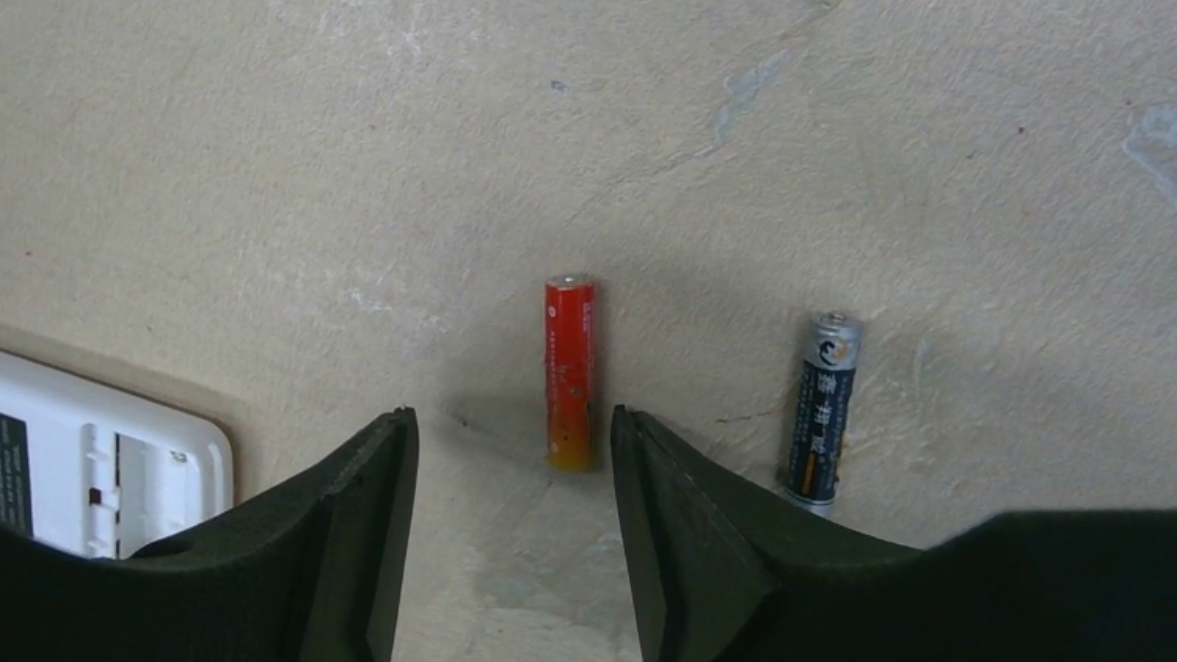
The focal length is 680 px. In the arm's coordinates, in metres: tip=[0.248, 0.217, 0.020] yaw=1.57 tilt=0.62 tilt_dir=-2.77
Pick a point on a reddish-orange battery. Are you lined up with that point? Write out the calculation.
Reddish-orange battery: pixel (568, 289)
Going straight down, the gripper lands at: (526, 398)
Error right in the image ≈ 0.011 m
Error up in the image ≈ 0.028 m
Image right, in the arm's axes = (cos(yaw), sin(yaw)) = (cos(1.57), sin(1.57)) = (0.001, 1.000)
Image up, in the arm's axes = (-sin(yaw), cos(yaw)) = (-1.000, 0.001)
Move = error right · image right + error up · image up = 0.011 · (0.001, 1.000) + 0.028 · (-1.000, 0.001) = (-0.028, 0.011) m
Goal = tip + move = (0.248, 0.217) + (-0.028, 0.011) = (0.220, 0.228) m
Length of the move = √((-0.028)² + 0.011²) = 0.030 m
Lined up (within 0.02 m)? 0.030 ≥ 0.02, so no
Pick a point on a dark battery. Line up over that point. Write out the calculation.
Dark battery: pixel (837, 331)
Going straight down, the gripper lands at: (526, 398)
Error right in the image ≈ 0.063 m
Error up in the image ≈ 0.023 m
Image right, in the arm's axes = (cos(yaw), sin(yaw)) = (cos(1.57), sin(1.57)) = (0.001, 1.000)
Image up, in the arm's axes = (-sin(yaw), cos(yaw)) = (-1.000, 0.001)
Move = error right · image right + error up · image up = 0.063 · (0.001, 1.000) + 0.023 · (-1.000, 0.001) = (-0.023, 0.063) m
Goal = tip + move = (0.248, 0.217) + (-0.023, 0.063) = (0.225, 0.280) m
Length of the move = √((-0.023)² + 0.063²) = 0.067 m
Lined up before the move (within 0.02 m)? 0.067 ≥ 0.02, so no
